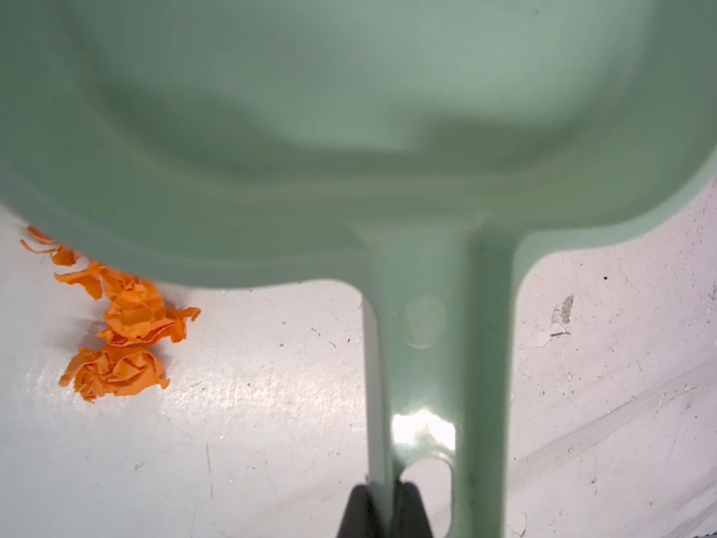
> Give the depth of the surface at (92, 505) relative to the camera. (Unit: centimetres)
approx. 20.3 centimetres
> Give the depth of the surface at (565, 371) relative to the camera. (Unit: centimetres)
approx. 29.6 centimetres
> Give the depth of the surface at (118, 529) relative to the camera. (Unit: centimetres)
approx. 20.9 centimetres
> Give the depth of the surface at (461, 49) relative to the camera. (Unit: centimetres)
approx. 9.5 centimetres
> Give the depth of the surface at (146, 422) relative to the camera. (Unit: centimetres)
approx. 20.4 centimetres
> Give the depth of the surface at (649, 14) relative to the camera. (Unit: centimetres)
approx. 9.4 centimetres
